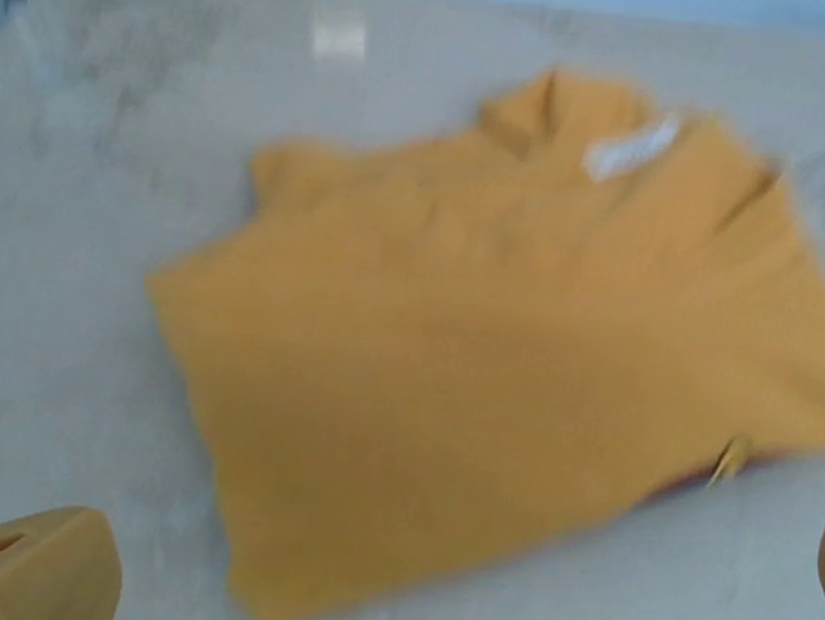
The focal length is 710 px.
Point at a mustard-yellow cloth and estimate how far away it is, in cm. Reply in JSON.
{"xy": [460, 342], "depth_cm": 25.7}
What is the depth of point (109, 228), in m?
0.321
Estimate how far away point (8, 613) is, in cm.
7.4
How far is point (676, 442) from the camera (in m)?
0.246
